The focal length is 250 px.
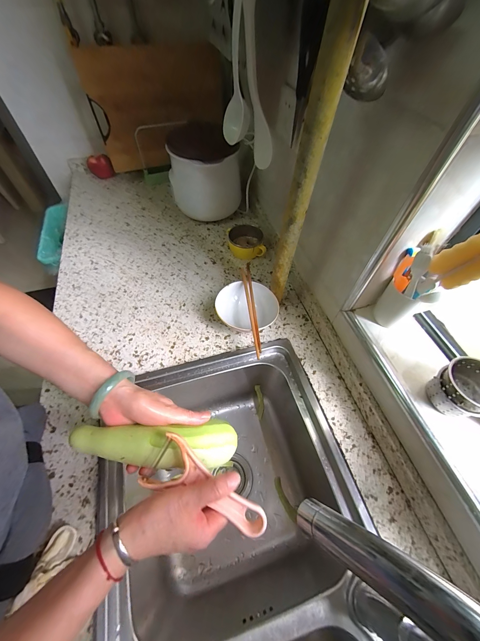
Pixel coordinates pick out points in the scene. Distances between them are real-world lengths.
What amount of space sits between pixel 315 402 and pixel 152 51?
97.1cm

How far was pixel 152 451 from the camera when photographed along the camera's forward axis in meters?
0.291

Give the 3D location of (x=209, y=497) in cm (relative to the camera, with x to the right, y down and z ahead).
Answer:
(-3.1, 18.0, 25.3)

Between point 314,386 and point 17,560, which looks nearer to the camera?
point 17,560

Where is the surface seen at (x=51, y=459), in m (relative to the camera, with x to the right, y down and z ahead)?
(-0.317, 0.234, 0.420)

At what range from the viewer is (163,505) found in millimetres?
246

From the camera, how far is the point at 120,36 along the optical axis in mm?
673

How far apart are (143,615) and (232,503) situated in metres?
0.258

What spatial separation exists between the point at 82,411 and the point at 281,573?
490 mm

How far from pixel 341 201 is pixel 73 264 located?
0.683m

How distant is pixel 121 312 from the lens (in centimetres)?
59.2

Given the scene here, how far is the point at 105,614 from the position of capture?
32.6 centimetres

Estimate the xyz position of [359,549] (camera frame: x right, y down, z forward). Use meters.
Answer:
(0.070, 0.134, 0.145)

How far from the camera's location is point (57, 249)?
0.826m

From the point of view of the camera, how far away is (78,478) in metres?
0.406

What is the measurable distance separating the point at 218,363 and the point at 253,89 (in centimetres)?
45.0

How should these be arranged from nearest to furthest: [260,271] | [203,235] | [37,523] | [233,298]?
[37,523] < [233,298] < [260,271] < [203,235]

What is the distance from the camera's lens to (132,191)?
0.865m

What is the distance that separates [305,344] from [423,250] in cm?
29.6

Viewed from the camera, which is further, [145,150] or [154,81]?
[145,150]

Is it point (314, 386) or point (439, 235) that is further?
point (314, 386)

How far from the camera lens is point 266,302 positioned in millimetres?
564

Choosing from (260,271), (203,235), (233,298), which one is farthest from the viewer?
(203,235)
